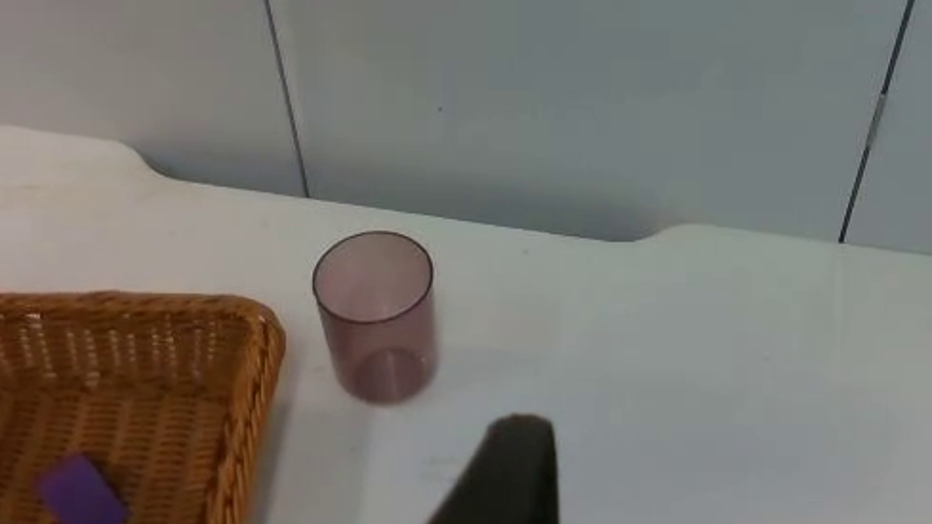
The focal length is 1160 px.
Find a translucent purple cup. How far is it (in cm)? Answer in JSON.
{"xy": [374, 275], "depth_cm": 69.3}
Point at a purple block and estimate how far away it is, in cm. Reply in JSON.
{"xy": [73, 488], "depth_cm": 63.6}
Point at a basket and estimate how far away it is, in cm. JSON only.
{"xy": [155, 383], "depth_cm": 70.8}
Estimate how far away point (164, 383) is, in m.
0.708
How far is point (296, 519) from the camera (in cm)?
65.9
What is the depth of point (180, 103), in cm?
84.3
